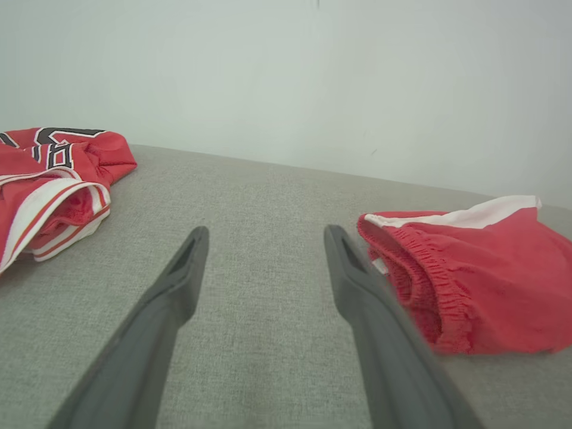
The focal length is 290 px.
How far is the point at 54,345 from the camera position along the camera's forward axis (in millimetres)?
164

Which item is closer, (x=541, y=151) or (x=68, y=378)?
(x=68, y=378)

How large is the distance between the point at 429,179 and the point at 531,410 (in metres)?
0.567

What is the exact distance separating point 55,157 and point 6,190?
0.085 metres

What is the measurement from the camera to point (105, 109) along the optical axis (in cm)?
56.3

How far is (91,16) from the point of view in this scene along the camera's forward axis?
1.594ft

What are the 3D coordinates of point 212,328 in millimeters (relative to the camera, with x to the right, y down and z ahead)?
(-51, 80, 194)

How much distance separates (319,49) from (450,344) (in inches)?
20.84

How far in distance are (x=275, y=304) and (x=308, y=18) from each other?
51.8cm

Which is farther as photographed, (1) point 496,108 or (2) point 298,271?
(1) point 496,108

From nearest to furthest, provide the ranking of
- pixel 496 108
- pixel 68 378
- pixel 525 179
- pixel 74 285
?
pixel 68 378, pixel 74 285, pixel 496 108, pixel 525 179

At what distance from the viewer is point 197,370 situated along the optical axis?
17.2cm

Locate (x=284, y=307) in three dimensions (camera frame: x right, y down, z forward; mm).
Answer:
(-1, 72, 219)

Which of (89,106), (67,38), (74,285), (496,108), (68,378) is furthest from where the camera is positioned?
(496,108)

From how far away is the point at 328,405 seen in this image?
0.172m

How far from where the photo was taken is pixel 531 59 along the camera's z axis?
0.583m

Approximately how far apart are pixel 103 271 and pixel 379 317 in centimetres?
22.0

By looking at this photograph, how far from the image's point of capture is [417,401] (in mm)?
56

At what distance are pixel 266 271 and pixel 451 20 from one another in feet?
1.934

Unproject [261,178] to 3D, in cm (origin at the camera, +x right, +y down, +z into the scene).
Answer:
(-3.4, -4.9, 39.4)

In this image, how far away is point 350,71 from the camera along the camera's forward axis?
0.570 meters

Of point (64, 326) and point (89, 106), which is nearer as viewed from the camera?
point (64, 326)

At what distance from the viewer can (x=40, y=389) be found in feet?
0.476
